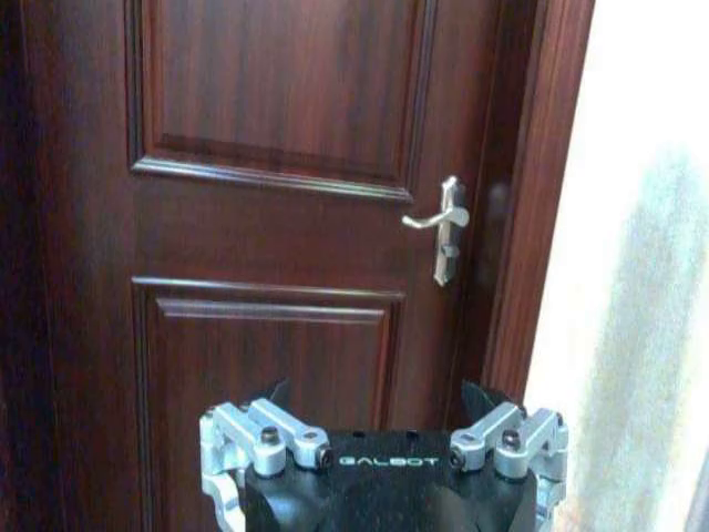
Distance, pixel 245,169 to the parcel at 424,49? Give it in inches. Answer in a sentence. I don't see the parcel anywhere in the frame.
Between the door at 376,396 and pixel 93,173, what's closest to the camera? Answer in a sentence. It looks like pixel 93,173 is nearer.
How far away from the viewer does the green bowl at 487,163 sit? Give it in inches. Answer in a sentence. I can't find the green bowl in this picture.
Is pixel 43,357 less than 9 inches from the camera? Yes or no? No
